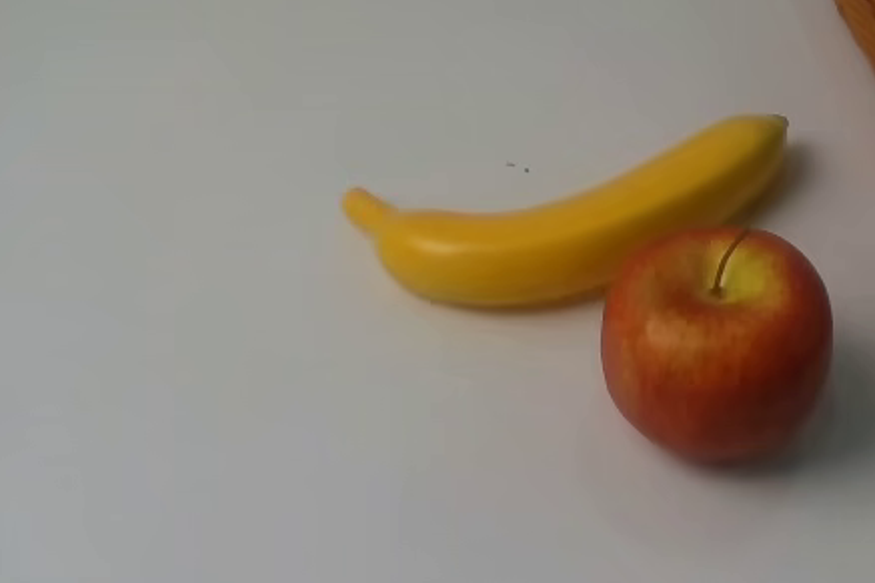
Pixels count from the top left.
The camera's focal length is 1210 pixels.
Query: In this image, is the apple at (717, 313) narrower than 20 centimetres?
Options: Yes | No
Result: Yes
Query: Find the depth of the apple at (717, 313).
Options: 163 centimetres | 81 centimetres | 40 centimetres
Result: 40 centimetres
